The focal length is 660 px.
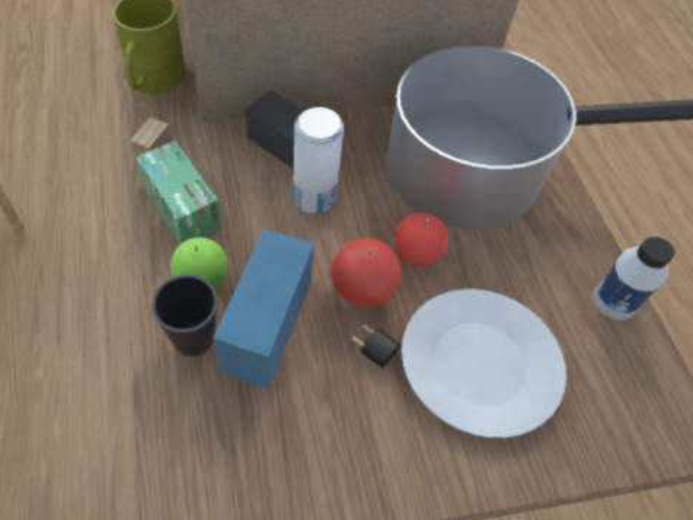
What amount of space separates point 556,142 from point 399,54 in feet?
0.728

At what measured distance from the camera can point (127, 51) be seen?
82.2 cm

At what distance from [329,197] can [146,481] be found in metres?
0.378

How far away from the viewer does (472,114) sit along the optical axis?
0.920 metres

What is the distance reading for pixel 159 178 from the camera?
75.4cm

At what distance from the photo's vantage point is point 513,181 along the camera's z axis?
2.456ft

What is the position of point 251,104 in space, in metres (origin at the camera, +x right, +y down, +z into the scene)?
(-0.129, -0.210, 0.878)

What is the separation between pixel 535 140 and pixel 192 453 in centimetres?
57.1

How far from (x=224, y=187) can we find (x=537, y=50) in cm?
185.2

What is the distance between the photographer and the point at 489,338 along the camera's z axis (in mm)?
738

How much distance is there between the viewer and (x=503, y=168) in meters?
0.725

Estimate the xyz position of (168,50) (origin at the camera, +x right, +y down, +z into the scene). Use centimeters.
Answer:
(-24.1, -28.3, 86.3)

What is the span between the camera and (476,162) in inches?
34.54

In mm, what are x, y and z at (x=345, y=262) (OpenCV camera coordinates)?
(-2, 3, 706)

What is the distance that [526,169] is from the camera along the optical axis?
73.7 cm

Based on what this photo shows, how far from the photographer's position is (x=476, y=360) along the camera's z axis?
2.369 feet
